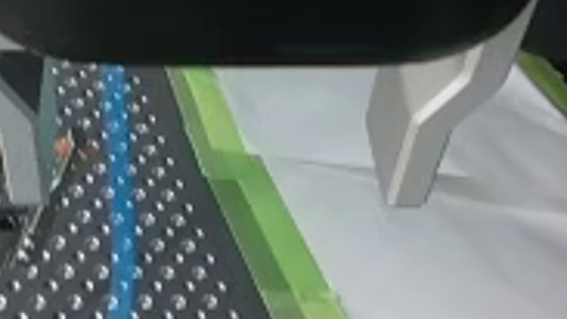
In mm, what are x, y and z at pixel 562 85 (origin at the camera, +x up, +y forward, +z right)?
(73, 967, 268)

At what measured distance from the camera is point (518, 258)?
69.7 centimetres

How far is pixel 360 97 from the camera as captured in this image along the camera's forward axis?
77.0 centimetres

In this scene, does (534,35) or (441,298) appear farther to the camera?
(534,35)

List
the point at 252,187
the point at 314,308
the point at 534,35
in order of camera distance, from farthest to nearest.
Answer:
the point at 534,35 > the point at 252,187 > the point at 314,308

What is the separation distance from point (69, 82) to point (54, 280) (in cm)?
17.3

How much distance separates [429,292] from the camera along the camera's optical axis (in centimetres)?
61.2

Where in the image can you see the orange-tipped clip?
(60, 147)

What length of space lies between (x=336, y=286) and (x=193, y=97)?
169 mm

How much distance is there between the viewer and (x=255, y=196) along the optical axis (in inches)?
23.57

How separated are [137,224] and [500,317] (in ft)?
0.81

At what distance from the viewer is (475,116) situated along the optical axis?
837 mm

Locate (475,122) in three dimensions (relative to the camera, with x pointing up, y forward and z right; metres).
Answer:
(0.032, 0.830, 0.161)

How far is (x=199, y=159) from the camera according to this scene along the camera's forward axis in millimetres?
602

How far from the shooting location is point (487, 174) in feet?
2.52

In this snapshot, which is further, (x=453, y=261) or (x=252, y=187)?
(x=453, y=261)

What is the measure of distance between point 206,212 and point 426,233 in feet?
0.56

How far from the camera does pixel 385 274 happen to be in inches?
23.81
